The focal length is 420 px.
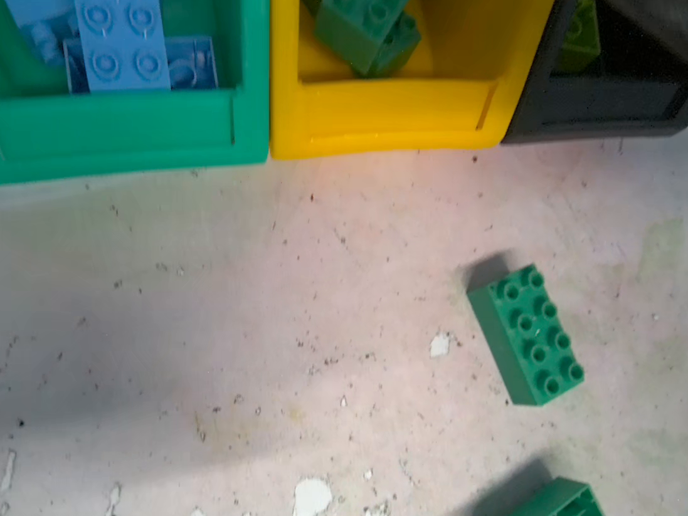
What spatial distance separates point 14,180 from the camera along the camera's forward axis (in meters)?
0.161

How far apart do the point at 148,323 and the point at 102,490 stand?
0.072 m

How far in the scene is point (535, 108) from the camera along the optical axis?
0.229m

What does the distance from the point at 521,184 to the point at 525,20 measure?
0.299 ft

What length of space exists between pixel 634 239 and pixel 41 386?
343 mm

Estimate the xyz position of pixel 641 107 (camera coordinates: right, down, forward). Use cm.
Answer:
(15.8, -7.3, 26.2)

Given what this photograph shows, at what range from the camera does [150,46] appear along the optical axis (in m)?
0.176

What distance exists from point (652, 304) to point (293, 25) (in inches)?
10.31

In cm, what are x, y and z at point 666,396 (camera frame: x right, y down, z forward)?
(19.3, 8.1, 27.1)

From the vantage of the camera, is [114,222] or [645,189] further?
[645,189]

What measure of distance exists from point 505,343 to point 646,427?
0.371ft

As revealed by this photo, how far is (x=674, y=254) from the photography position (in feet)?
0.979

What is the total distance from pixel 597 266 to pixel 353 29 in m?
0.194

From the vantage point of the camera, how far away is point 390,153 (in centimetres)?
25.2

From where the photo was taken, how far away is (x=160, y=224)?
203 mm

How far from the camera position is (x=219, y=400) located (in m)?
0.191

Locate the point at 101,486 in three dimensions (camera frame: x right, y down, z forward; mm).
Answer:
(-108, 95, 166)

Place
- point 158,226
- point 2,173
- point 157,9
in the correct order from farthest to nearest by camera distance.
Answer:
point 158,226, point 157,9, point 2,173

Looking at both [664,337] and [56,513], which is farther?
[664,337]

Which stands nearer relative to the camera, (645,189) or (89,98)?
(89,98)

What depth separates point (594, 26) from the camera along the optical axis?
0.902 ft

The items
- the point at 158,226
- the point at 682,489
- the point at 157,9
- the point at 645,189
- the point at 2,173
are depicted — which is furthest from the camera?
the point at 645,189

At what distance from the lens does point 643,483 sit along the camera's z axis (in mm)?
252
